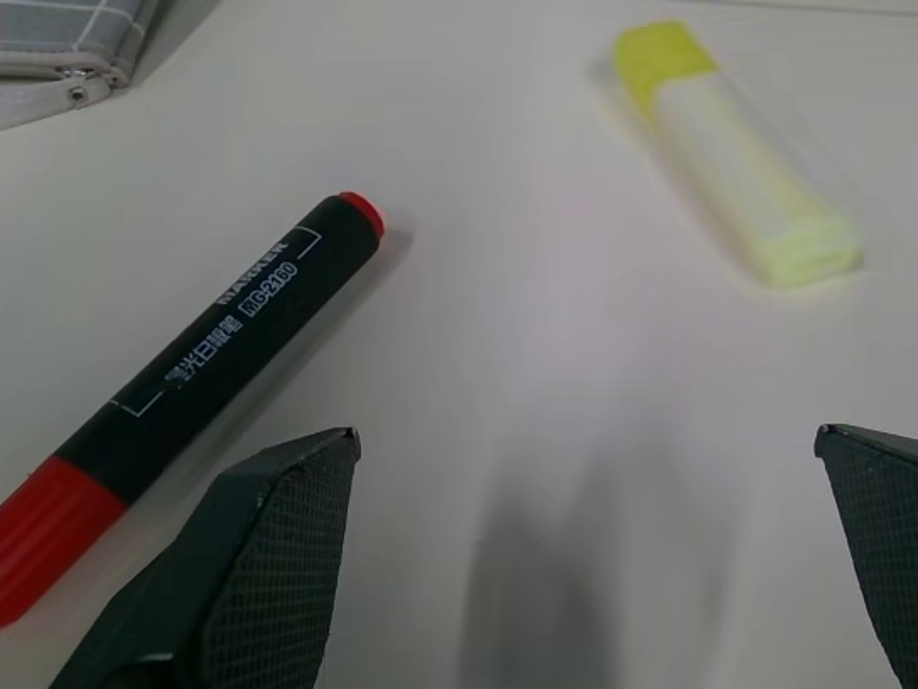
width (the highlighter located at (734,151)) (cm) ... 3
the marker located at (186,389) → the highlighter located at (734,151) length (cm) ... 16
